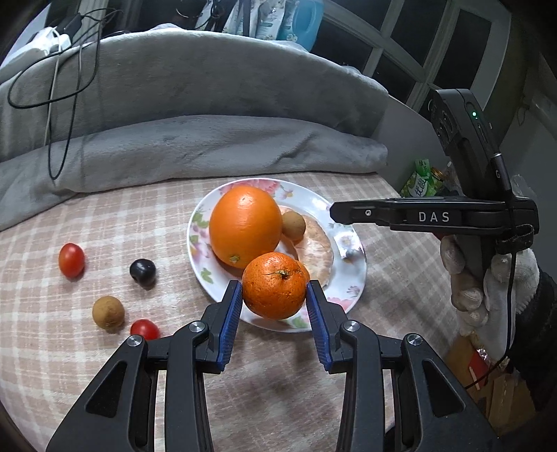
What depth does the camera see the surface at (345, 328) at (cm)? Around 7.6 centimeters.
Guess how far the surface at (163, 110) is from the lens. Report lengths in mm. Around 227 millimeters.
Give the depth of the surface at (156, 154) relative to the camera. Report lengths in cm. Around 22.4 centimeters.
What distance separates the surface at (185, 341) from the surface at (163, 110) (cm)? Around 28.4 centimeters.
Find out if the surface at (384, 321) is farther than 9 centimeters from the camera Yes.
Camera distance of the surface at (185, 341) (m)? Around 0.068 meters.
